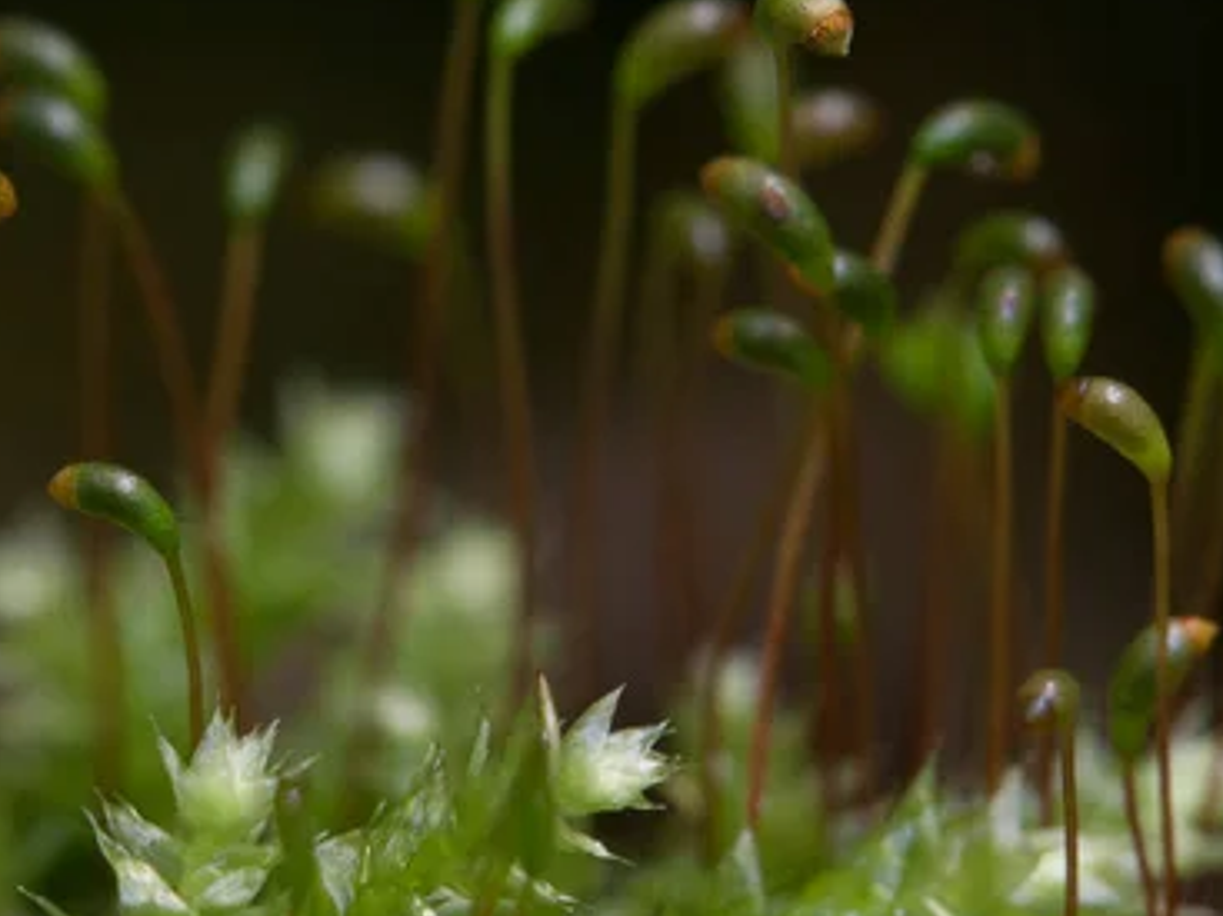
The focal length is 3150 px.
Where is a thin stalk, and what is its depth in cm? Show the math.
Location: (424, 338)
Opposite edges: (378, 677), (471, 4)
Size in pixels = sqrt((471 - 378)**2 + (677 - 4)**2) = 679 px
Actual size ~ 1.2 cm
Depth = focal length * actual size / size in pixels = 3150 * 1.2 / 679 = 5.6 cm
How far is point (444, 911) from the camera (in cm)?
4.1
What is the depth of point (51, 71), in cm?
4.9
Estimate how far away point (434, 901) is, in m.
0.041
